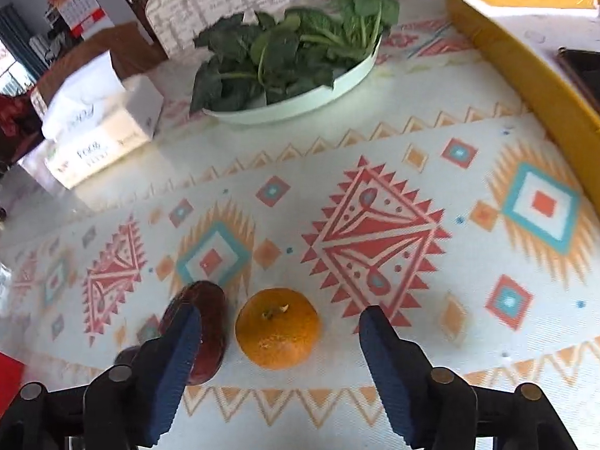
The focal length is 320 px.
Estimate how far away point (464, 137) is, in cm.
16.2
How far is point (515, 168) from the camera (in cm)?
13.7
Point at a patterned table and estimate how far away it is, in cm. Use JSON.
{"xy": [389, 158], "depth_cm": 17.6}
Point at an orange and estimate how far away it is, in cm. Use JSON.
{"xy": [277, 329], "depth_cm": 11.4}
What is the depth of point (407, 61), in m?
0.23
